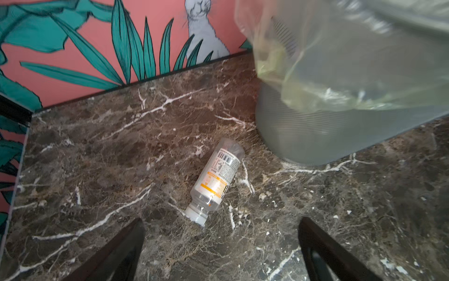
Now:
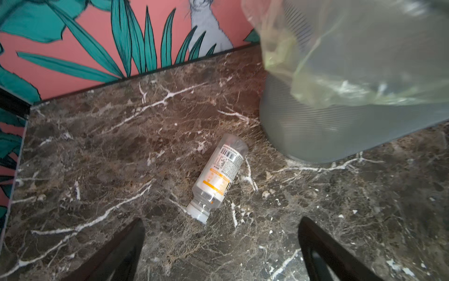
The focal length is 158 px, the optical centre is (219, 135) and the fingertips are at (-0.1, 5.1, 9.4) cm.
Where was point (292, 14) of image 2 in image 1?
[280, 27]
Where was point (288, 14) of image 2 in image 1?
[277, 27]
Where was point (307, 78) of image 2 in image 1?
[295, 85]
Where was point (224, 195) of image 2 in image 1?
[221, 198]
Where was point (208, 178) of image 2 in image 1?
[205, 182]
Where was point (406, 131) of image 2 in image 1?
[394, 133]
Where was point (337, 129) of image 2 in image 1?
[327, 132]
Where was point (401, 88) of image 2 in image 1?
[378, 95]
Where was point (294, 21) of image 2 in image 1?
[282, 33]
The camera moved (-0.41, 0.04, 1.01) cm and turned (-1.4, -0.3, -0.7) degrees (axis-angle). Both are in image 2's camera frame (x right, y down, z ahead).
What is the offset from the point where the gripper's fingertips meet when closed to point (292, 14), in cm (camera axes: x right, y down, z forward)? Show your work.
Same point in image 1: (280, 27)
Lens distortion: small
Corrected for the turn = (280, 27) rotated by (1.4, 0.3, 0.7) degrees = (283, 22)
Disparity in x = 283 - 292 = -9 px, too small to triangulate
Depth: about 13.6 cm
Right of the camera: about 6.3 cm
Down from the camera: about -9.8 cm
From the fingertips = (right, down, depth) - fingertips = (6.3, -9.8, 13.6) - (-0.1, 5.1, 9.4) = (6.4, -14.9, 4.2) cm
Would closing now pinch that exact spot? no
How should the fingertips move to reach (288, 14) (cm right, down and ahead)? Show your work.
Same point in image 1: (277, 27)
Lens distortion: small
Corrected for the turn = (277, 27) rotated by (1.4, 0.3, 0.7) degrees = (280, 22)
Disparity in x = 280 - 288 = -8 px, too small to triangulate
Depth: about 14.3 cm
Right of the camera: about 6.3 cm
Down from the camera: about -10.3 cm
From the fingertips = (right, down, depth) - fingertips = (6.3, -10.3, 14.3) - (-0.1, 5.1, 9.4) = (6.4, -15.4, 4.9) cm
Would closing now pinch that exact spot? no
